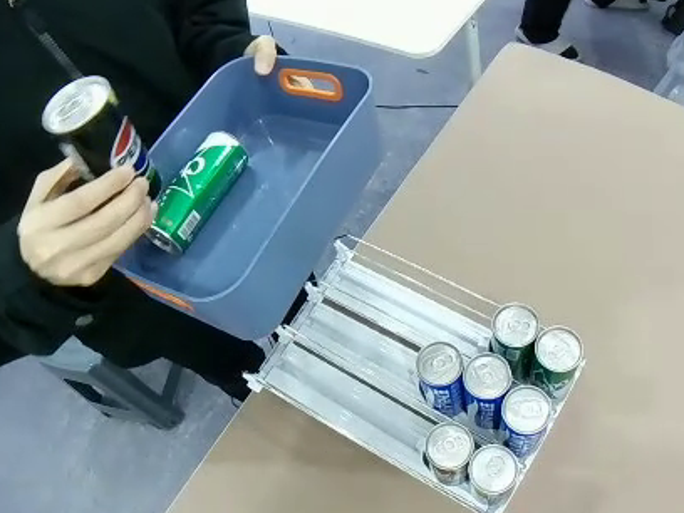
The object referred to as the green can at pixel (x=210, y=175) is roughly 13.7 centimetres long.
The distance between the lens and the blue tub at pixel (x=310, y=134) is 63.3 centimetres.
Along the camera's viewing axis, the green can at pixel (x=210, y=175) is 58.5 centimetres out.
